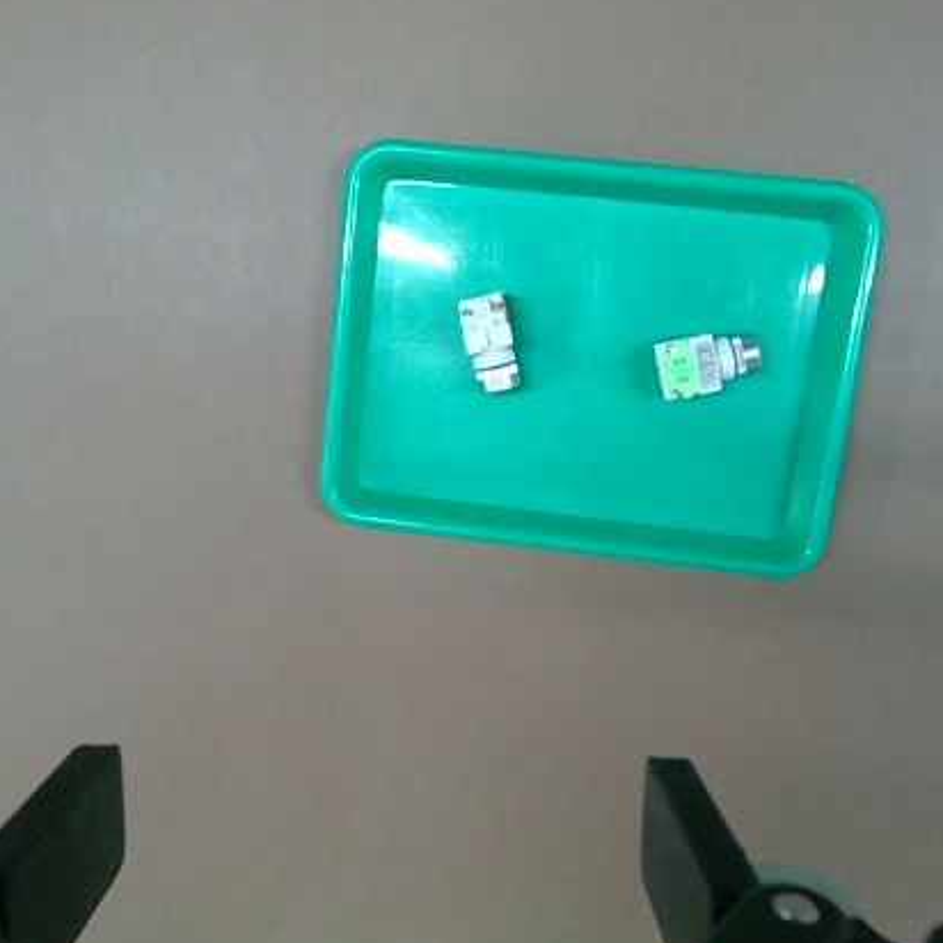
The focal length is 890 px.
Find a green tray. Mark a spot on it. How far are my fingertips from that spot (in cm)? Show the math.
Where the fingertips would meet: at (384, 807), depth ≈ 16.4 cm
Green tray: at (571, 529), depth ≈ 60.4 cm
Ahead = object depth - fingertip depth = 60.4 - 16.4 = 44.0 cm
Right of the fingertips ≈ 9.9 cm
Down from the fingertips ≈ -2.3 cm
Total distance = √(ahead² + right² + down²) = √(44.0² + 9.9² + (-2.3)²) = 45.2 cm
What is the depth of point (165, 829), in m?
0.688
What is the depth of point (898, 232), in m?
0.566
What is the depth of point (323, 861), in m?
0.680
